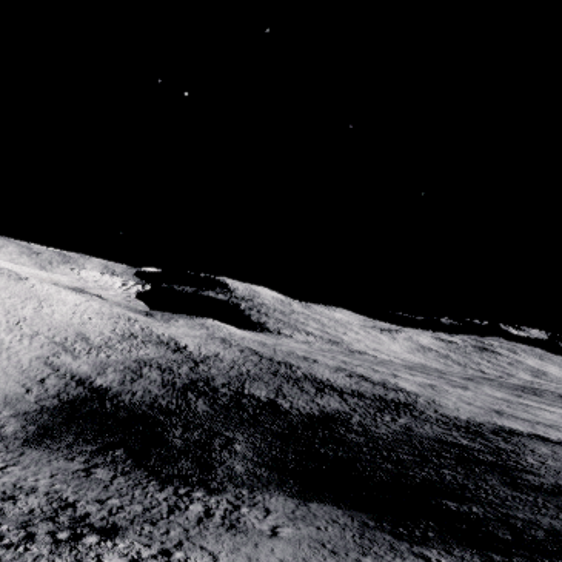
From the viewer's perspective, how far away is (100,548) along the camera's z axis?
21139mm

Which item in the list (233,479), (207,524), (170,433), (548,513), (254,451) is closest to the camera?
(207,524)

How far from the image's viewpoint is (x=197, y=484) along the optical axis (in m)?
36.8

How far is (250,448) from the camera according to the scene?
47944 millimetres

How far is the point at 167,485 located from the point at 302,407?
34108mm

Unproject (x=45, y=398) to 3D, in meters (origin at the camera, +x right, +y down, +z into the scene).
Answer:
(-29.24, 14.82, 58.44)

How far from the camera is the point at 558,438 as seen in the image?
6569 cm

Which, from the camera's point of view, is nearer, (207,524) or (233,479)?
(207,524)

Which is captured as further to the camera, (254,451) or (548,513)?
(254,451)

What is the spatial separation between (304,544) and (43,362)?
183ft

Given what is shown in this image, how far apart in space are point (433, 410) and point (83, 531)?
207 ft

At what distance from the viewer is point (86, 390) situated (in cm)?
6313

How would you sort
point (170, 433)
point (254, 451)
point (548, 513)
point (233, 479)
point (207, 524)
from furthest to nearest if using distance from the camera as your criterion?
point (170, 433) → point (254, 451) → point (233, 479) → point (548, 513) → point (207, 524)

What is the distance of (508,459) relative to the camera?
48.6 metres

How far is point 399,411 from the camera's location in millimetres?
71280

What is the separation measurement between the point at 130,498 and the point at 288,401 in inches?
1605

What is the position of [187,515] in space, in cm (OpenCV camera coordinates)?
(-585, 1466, 2901)

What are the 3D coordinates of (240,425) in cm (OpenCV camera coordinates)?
(-477, 1725, 5596)

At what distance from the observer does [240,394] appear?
70.8m

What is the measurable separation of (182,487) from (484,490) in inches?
921

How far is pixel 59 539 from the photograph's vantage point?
71.1 feet

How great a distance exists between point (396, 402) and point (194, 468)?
4587cm
